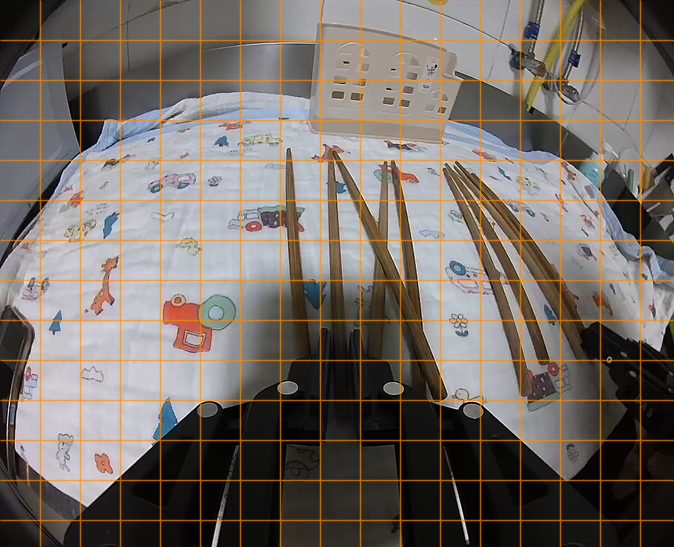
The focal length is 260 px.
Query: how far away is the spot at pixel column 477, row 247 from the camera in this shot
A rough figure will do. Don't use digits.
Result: Seven inches
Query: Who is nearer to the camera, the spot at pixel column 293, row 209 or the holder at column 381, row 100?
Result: The spot at pixel column 293, row 209
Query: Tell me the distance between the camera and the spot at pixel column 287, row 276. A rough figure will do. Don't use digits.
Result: Six inches
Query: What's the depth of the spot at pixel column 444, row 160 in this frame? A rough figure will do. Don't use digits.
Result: Eleven inches
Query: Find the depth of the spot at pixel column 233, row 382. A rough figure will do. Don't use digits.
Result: Four inches
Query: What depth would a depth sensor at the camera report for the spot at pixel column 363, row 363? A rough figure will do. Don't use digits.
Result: Four inches
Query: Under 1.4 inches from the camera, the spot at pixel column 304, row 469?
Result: No
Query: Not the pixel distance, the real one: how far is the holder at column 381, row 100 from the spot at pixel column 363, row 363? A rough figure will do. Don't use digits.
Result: Twelve inches
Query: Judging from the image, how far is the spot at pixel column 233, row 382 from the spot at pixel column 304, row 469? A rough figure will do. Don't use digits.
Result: Two inches
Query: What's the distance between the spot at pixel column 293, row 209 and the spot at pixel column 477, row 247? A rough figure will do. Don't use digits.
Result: Six inches
